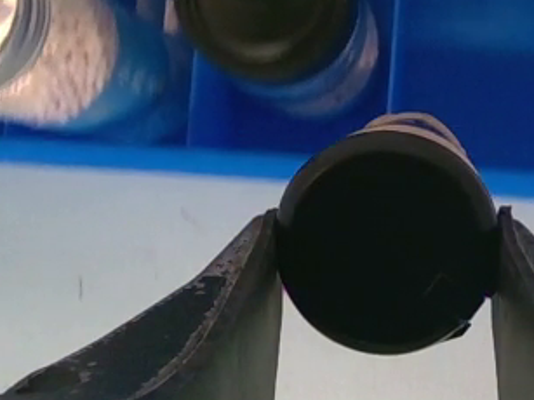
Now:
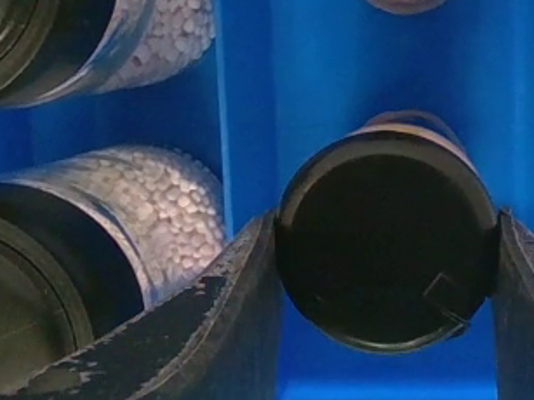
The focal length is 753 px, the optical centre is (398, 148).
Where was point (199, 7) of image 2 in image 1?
out of view
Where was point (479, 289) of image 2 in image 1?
on the gripper
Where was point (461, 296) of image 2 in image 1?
on the gripper
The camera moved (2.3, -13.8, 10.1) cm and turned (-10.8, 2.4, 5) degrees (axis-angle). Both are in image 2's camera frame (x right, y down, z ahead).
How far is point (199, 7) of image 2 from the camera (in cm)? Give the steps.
Same point in image 1: out of view, so can't triangulate
Depth ~ 21.5 cm
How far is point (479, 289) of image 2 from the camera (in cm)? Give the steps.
Same point in image 1: it moves with the camera, so can't triangulate
Depth ~ 13.3 cm
